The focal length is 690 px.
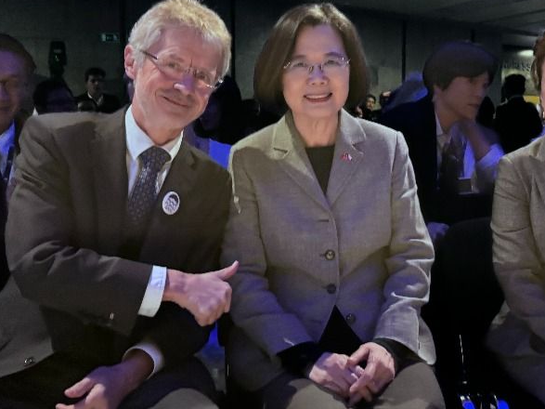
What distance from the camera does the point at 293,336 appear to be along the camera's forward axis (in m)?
1.78

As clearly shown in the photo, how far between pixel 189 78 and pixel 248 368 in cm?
78

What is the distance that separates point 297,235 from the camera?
189cm

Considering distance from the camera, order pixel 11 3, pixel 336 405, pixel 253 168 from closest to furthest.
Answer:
pixel 336 405, pixel 253 168, pixel 11 3

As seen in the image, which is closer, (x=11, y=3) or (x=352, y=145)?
(x=352, y=145)

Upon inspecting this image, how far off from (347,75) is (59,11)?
27.7ft

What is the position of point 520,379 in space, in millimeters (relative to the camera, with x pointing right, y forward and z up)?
(727, 1945, -515)

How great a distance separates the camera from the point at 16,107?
2719 mm

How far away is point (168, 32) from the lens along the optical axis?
1.86 metres

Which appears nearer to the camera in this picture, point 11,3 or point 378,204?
point 378,204

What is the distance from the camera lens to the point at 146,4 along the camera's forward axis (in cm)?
1006

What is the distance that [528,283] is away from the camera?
1.94 meters

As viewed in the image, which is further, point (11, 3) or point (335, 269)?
point (11, 3)

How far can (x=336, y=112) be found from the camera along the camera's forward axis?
2.02 metres

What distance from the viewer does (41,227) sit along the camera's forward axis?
5.71ft

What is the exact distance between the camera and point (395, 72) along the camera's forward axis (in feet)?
38.4

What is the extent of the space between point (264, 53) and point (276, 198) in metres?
0.44

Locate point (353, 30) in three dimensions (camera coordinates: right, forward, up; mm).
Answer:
(240, 2043, 512)

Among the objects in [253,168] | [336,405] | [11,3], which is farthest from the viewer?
[11,3]

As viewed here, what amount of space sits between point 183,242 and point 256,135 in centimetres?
41

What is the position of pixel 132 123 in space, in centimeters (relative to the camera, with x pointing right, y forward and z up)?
(-36, 189, 21)

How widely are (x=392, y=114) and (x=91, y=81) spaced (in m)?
5.79

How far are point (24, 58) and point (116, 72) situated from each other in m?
7.38
